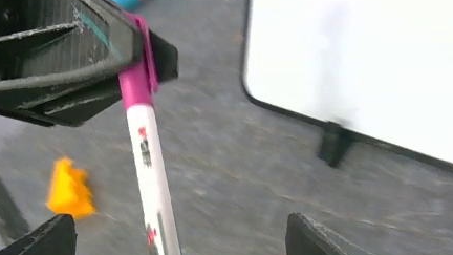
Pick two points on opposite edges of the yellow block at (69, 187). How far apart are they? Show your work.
Real span ≈ 4.6 cm
Endpoints: (50, 184), (90, 191)
Span in the image = sqrt((90 - 50)^2 + (191 - 184)^2) = 41 px
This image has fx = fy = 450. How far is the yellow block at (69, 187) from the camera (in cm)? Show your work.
Depth = focal length * real span / span in the image = 450 * 4.6 / 41 = 50.5 cm
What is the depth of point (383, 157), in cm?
35.5
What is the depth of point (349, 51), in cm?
34.0
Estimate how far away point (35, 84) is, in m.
0.179
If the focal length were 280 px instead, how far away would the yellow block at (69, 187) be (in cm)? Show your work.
Depth = focal length * real span / span in the image = 280 * 4.6 / 41 = 31.4 cm
